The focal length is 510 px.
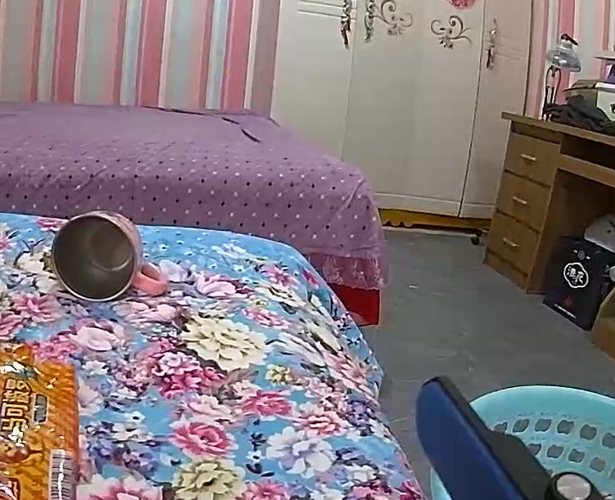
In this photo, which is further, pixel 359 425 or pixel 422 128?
pixel 422 128

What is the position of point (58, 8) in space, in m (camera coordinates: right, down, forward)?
(-1.427, -1.457, 2.492)

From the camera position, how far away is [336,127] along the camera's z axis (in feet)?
8.407

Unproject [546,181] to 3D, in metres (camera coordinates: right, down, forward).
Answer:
(1.045, -0.279, 1.996)

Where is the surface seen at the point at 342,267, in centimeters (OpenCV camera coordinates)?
(8.6, 4.1, 122.1)

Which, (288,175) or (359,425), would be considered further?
(288,175)

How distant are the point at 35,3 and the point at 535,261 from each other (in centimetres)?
302.6

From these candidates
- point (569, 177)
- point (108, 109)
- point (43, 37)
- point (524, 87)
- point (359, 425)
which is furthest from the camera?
point (524, 87)

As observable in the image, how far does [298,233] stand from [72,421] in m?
0.943

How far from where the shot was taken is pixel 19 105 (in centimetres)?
222.7

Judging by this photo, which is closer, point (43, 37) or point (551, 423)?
point (551, 423)

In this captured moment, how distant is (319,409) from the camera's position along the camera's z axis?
32.3 cm

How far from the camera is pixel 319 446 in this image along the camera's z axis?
0.932 feet

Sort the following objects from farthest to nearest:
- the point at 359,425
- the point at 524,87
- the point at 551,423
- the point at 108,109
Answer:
1. the point at 524,87
2. the point at 108,109
3. the point at 551,423
4. the point at 359,425

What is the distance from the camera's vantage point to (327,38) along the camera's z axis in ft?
7.878

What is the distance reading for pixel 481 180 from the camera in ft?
9.399

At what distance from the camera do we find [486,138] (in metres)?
2.794

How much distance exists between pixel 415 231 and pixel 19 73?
99.08 inches

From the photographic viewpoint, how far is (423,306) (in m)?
1.824

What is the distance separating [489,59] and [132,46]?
211.1 centimetres

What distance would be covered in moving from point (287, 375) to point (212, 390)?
5.5cm

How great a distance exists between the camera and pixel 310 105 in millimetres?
2490

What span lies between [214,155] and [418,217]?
183.3cm
